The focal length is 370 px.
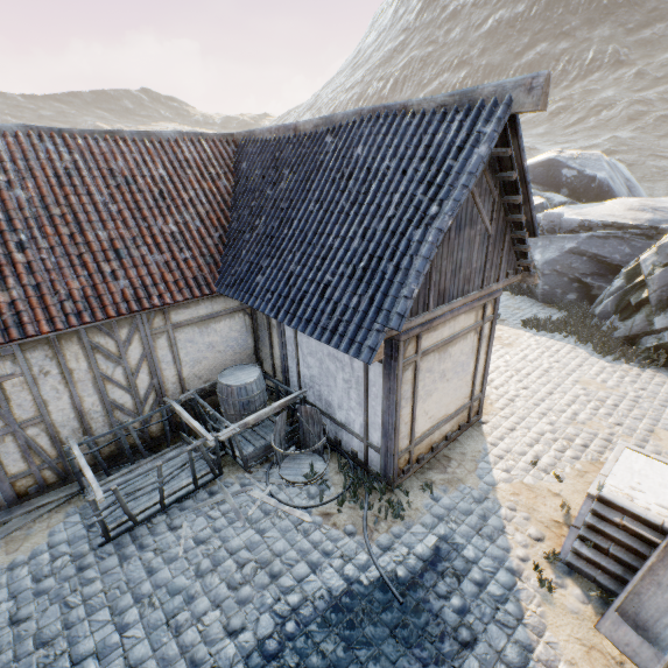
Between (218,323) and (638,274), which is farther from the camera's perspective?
(638,274)

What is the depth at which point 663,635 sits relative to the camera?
4212mm

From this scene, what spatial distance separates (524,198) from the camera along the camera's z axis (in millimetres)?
6061

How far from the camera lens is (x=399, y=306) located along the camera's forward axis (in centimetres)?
457

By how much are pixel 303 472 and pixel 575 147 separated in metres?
54.1

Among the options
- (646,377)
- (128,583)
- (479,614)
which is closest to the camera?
(479,614)

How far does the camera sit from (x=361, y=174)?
20.0 ft

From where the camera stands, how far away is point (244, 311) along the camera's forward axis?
27.3 ft

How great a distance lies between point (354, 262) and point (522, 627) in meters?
5.12

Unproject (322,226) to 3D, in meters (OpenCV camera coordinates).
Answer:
(-0.19, -1.78, 6.20)

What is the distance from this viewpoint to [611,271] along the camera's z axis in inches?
550

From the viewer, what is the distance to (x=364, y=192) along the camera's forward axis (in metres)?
5.83

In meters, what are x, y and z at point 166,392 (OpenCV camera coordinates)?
(-3.42, 1.19, 7.66)

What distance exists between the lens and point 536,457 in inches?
280

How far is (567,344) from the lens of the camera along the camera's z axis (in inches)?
451

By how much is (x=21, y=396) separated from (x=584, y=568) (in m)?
8.80

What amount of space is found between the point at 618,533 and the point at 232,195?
9.54 m

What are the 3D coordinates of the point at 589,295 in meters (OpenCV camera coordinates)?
(9.80, -1.48, 14.18)

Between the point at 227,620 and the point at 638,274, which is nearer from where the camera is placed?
the point at 227,620

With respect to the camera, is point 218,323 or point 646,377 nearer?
point 218,323

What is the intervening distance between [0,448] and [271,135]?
26.1 feet

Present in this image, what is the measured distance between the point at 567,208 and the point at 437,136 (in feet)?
60.3

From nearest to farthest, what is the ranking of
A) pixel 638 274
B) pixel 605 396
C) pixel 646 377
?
pixel 605 396
pixel 646 377
pixel 638 274
